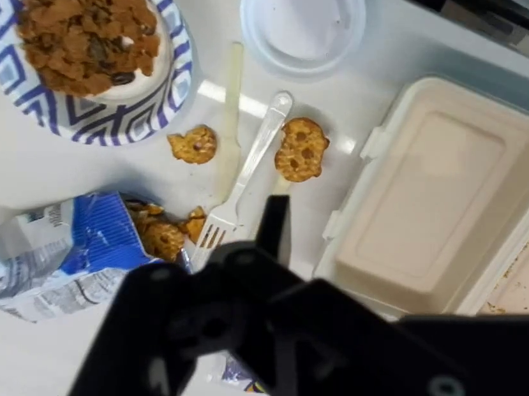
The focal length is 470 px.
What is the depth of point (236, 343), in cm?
11.6
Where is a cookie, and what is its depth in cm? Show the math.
Position in the image: (298, 155)
Edge pixels: (293, 182), (310, 119)
Size in pixels = √((310 - 293)² + (182 - 119)²) = 65 px
True size ≈ 5.8 cm
Distance from the camera = focal length × true size / size in pixels = 470 × 5.8 / 65 = 41.9 cm
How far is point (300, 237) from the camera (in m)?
0.451
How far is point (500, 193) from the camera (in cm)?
41.6
